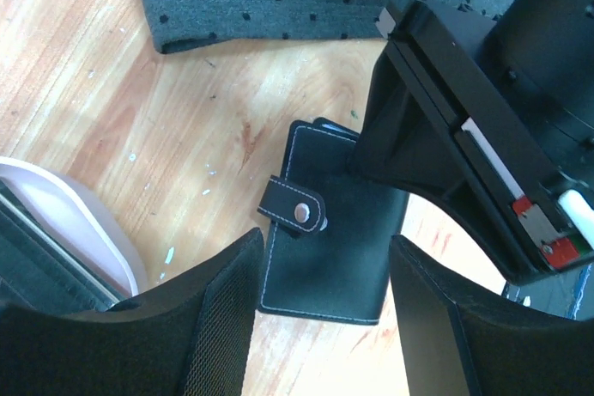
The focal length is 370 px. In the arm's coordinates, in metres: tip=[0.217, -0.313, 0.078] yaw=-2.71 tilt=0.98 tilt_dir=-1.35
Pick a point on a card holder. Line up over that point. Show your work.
Card holder: pixel (336, 213)
Going straight down, the gripper lands at: (304, 235)
Error right in the image ~ 0.021 m
Error up in the image ~ 0.011 m
Image right, in the arm's axes = (cos(yaw), sin(yaw)) = (cos(-2.71), sin(-2.71)) = (-0.908, -0.418)
Image up, in the arm's axes = (-sin(yaw), cos(yaw)) = (0.418, -0.908)
Move = error right * image right + error up * image up = 0.021 * (-0.908, -0.418) + 0.011 * (0.418, -0.908) = (-0.014, -0.019) m
Target = tip + move = (0.217, -0.313) + (-0.014, -0.019) = (0.203, -0.332) m
Length of the move = sqrt((-0.014)**2 + (-0.019)**2) = 0.024 m
Lined up already (within 0.02 m)? 0.024 >= 0.02, so no
